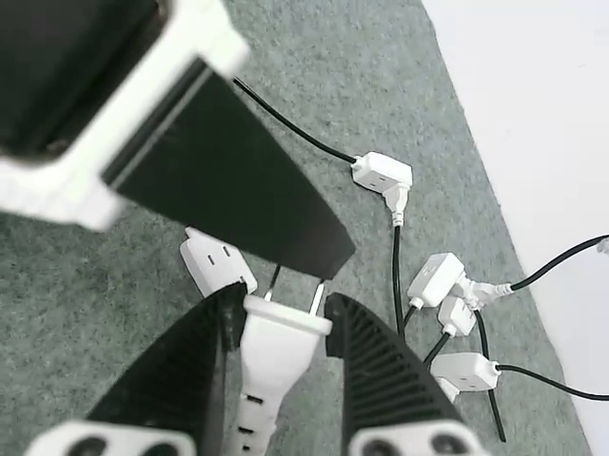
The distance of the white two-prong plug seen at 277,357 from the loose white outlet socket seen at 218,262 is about 167 mm.
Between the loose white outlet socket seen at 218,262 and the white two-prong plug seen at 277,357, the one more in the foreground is the white two-prong plug.
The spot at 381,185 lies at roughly 386 mm from the camera.
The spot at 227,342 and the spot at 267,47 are 327 mm apart.
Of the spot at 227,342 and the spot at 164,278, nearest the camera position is the spot at 227,342.
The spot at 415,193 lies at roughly 438 mm from the camera.
